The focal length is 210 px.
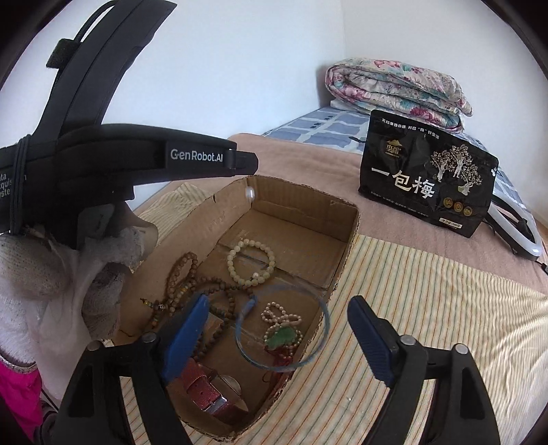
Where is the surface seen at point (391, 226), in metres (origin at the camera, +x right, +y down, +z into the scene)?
(0.173, -0.017, 0.282)

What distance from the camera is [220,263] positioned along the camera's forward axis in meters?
0.253

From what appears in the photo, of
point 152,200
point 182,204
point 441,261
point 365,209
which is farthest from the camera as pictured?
point 152,200

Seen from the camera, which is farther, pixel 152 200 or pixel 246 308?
pixel 152 200

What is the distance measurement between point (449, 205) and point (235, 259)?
33.0 cm

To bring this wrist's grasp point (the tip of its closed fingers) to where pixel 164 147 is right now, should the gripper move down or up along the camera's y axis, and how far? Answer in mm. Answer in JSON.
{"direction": "up", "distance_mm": 65}

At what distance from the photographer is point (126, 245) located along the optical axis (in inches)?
3.17

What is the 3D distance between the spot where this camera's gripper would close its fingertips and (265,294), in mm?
96

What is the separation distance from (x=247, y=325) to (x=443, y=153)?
35.3 cm

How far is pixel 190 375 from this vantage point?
11.6cm

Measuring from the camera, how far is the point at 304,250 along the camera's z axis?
0.258 m

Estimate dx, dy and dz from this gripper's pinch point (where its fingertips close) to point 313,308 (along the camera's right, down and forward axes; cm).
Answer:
(3.8, 3.5, 7.7)

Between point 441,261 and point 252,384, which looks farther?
point 441,261

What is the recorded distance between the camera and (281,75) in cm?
60.7

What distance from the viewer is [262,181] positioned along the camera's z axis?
0.903 ft

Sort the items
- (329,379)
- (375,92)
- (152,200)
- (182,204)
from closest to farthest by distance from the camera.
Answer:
1. (329,379)
2. (182,204)
3. (152,200)
4. (375,92)

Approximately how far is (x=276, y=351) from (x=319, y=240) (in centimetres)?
14.8

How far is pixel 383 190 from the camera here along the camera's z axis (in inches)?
12.08

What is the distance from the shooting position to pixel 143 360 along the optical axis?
54 millimetres

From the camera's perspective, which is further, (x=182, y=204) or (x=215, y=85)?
(x=215, y=85)

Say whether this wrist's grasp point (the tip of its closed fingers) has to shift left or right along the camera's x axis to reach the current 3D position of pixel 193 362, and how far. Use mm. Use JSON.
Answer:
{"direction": "left", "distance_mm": 62}

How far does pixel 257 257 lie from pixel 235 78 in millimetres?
526

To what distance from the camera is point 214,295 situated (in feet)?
0.729

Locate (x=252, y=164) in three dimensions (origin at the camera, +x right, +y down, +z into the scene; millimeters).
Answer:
(-17, -55, 149)

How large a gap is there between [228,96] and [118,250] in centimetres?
56.5

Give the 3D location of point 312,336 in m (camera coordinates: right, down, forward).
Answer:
(0.026, 0.069, 0.136)

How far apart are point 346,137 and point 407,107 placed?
507mm
